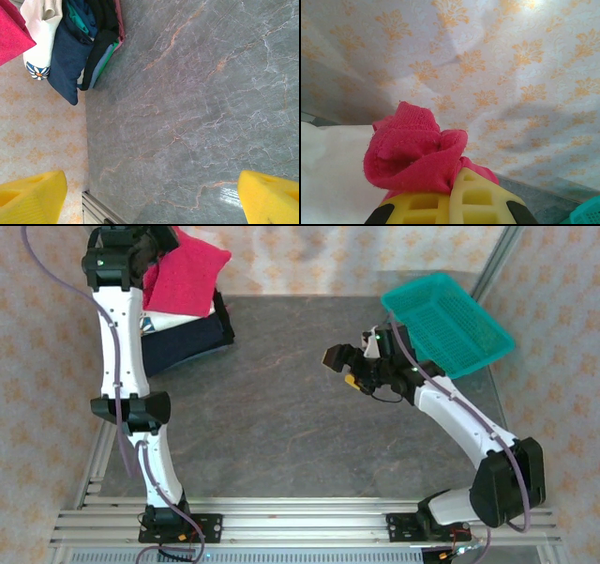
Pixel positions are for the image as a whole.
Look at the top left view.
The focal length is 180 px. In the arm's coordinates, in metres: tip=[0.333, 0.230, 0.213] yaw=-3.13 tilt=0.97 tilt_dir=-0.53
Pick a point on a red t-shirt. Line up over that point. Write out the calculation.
Red t-shirt: at (12, 33)
Spot straight below the gripper: (279, 138)
Error right in the picture ~ -0.337 m
Error up in the picture ~ 0.171 m
Picture right, in the arm's axes = (cos(yaw), sin(yaw)) = (cos(-3.13), sin(-3.13)) = (-1.000, -0.012)
Picture up, in the arm's axes = (-sin(yaw), cos(yaw)) = (0.012, -1.000)
Move = error right * picture right + error up * picture up = -0.337 * (-1.000, -0.012) + 0.171 * (0.012, -1.000) = (0.339, -0.167) m
Target = tip + move = (0.333, 0.230) + (0.339, -0.167) = (0.672, 0.063) m
Distance to move = sqrt(0.339**2 + (-0.167)**2) = 0.378 m
Lined up to begin with (within 0.02 m)? 0.378 >= 0.02, so no
